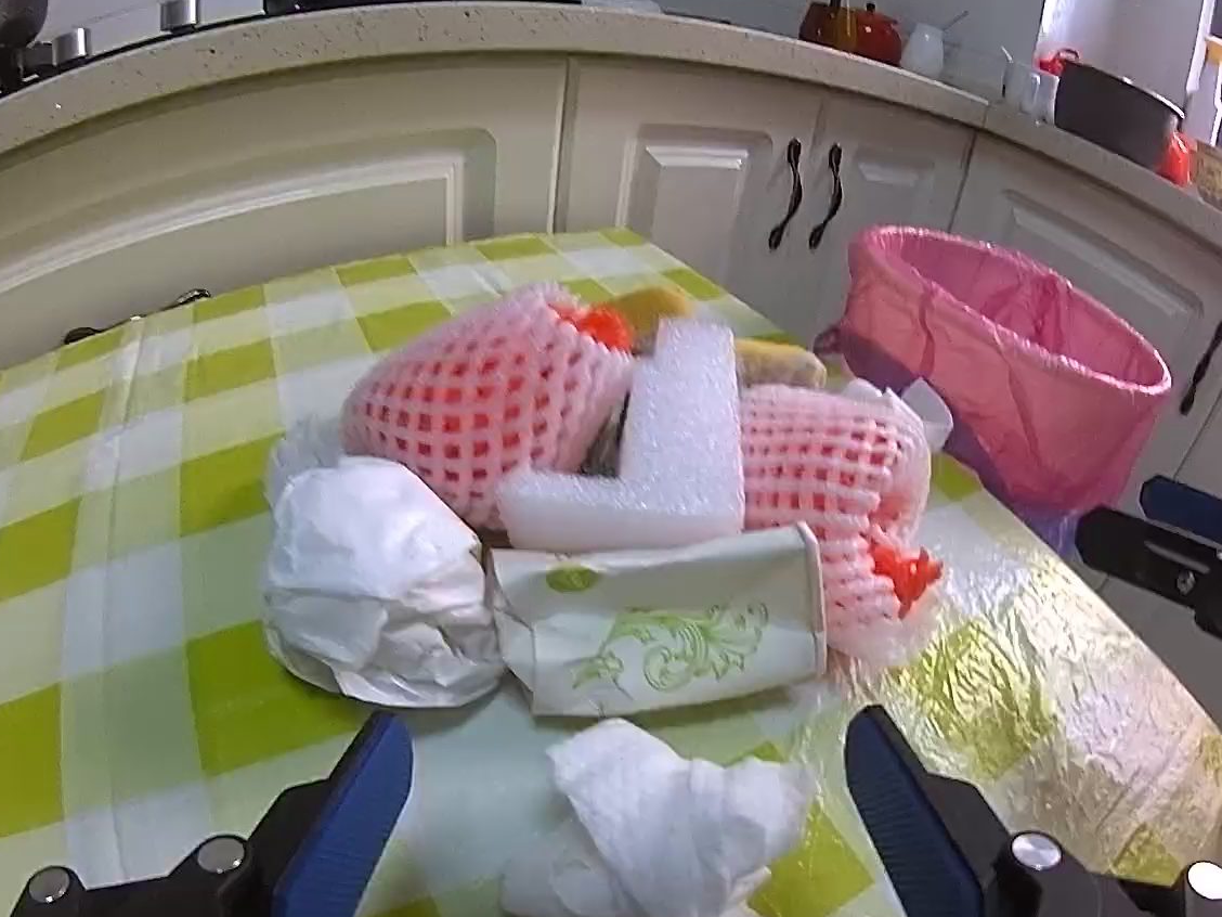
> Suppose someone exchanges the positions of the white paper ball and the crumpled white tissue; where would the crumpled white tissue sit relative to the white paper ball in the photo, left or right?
Left.
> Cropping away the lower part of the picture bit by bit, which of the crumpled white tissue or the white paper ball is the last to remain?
The white paper ball.
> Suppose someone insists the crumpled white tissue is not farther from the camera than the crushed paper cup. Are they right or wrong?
Right.
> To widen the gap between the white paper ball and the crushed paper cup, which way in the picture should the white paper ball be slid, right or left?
Left.
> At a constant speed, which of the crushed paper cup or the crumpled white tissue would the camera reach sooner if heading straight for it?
The crumpled white tissue.
